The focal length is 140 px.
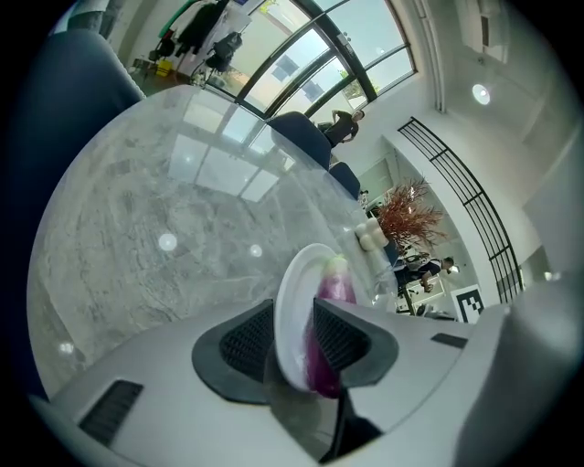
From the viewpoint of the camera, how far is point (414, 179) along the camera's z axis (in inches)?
126.20

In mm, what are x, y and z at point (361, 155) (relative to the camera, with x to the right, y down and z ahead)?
(2304, -2589, 3944)

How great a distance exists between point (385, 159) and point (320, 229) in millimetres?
5881

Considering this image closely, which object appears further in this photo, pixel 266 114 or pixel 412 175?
pixel 412 175

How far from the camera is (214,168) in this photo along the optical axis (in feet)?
0.467

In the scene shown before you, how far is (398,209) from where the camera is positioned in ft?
0.999

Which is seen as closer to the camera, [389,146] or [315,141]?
[315,141]

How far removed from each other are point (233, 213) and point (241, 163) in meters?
0.099

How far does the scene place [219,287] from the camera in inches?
3.66

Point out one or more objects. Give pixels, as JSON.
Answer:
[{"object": "eggplant", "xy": [334, 293]}]

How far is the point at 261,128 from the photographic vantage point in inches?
12.66

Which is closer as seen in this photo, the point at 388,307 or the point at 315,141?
the point at 388,307

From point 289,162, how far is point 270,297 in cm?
31.7

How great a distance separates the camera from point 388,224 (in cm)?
34.2

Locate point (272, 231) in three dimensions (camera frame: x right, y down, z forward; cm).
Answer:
(-2.3, -0.2, 16.5)

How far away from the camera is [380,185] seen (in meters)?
5.486

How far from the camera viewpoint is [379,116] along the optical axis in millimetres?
2703
